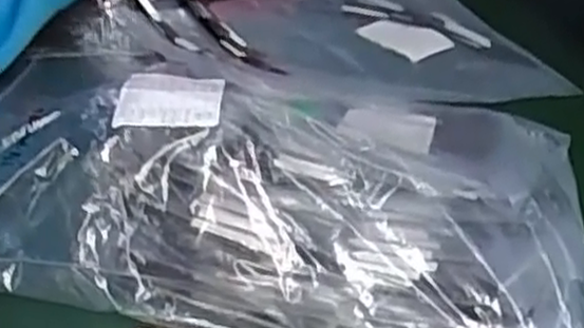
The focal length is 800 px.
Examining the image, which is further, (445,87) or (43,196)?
(445,87)

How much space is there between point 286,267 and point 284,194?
37 millimetres

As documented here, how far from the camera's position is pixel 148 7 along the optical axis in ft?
2.025

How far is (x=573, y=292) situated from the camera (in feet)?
1.134

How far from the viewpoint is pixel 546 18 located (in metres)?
1.132

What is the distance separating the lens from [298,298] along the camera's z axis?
0.350m

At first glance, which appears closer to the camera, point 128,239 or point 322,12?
point 128,239

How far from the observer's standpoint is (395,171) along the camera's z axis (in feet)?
1.248

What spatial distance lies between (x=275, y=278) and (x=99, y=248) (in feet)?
0.264

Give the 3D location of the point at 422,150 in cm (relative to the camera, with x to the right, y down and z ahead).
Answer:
(6.6, -0.7, 40.7)

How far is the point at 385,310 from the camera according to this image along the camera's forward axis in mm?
339

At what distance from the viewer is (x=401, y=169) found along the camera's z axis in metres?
0.383

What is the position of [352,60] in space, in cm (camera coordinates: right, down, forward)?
(4.3, -7.4, 57.9)

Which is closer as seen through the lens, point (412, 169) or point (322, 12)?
point (412, 169)

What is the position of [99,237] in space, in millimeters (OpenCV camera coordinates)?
(-86, 33, 354)

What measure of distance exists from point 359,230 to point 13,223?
159 mm

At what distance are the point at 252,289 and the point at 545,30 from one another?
891 millimetres

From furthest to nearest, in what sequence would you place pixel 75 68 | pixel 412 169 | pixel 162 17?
pixel 162 17 → pixel 75 68 → pixel 412 169

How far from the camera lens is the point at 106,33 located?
57.6 centimetres

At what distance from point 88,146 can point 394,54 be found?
292 millimetres

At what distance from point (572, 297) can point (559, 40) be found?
2.906 ft

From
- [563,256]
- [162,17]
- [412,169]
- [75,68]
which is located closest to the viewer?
[563,256]

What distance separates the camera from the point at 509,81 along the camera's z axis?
58.2 centimetres
